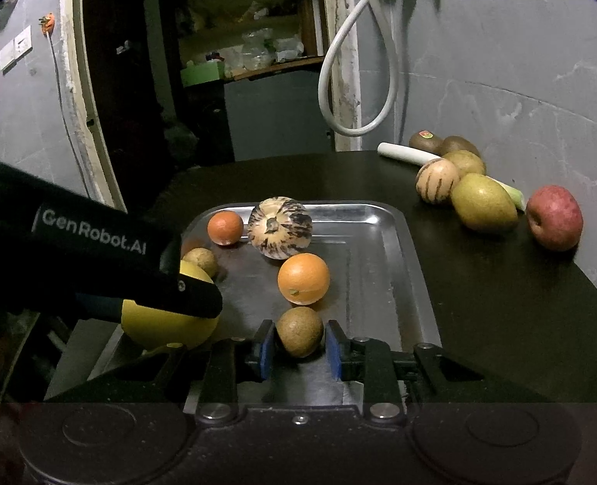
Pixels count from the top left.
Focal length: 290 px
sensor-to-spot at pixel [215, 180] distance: 418 millimetres
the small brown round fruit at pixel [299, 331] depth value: 147 millimetres
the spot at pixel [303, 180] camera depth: 382 millimetres
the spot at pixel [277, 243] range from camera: 215 millimetres
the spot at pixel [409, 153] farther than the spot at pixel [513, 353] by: 263 millimetres
